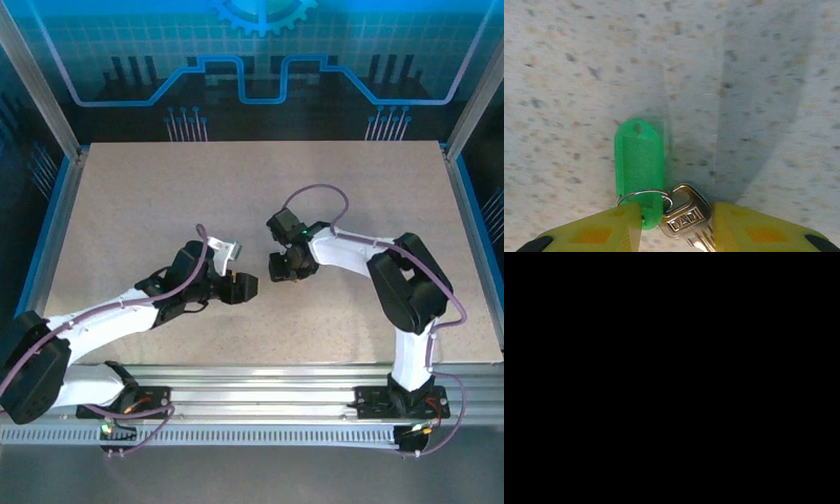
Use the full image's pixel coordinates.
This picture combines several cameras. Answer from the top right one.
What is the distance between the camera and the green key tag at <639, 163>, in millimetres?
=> Approximately 87 millimetres.
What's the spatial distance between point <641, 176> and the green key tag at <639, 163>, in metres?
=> approx 0.006 metres
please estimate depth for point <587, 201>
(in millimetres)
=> Somewhere near 102 millimetres.
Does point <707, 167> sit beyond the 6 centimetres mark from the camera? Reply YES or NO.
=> YES.
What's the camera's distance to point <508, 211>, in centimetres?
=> I'd estimate 11.1 centimetres.
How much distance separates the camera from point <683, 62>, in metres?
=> Maybe 0.084 metres.
